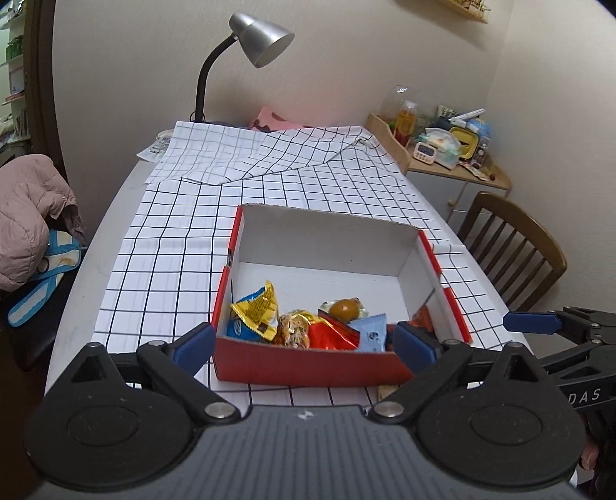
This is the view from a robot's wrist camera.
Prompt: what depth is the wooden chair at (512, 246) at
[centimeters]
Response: ~92.1 centimeters

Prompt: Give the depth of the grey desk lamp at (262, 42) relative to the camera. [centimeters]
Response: ~56.7 centimeters

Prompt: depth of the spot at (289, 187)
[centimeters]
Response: ~66.6 centimeters

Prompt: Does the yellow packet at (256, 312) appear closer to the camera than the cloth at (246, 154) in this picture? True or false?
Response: true

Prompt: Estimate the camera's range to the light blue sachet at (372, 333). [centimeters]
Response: ~35.2 centimeters

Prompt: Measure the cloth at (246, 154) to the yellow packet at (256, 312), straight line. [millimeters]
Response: ~580 millimeters

